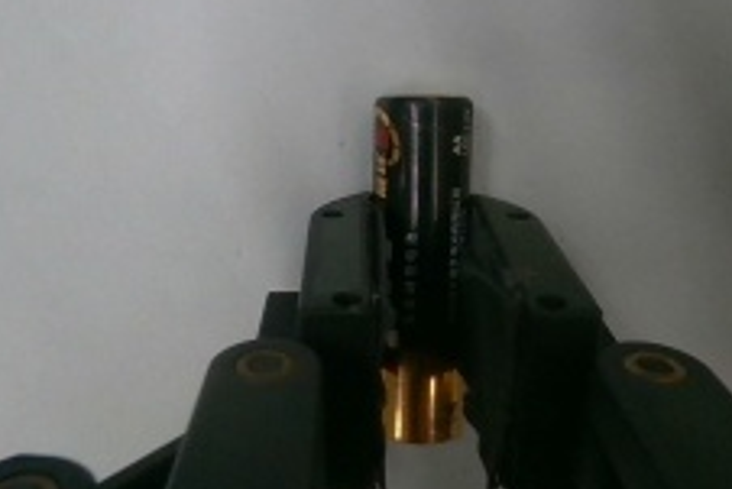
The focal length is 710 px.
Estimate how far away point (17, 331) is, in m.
0.113
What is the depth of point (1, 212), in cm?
11.1
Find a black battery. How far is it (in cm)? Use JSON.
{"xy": [422, 124], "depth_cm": 8.6}
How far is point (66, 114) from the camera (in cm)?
11.0
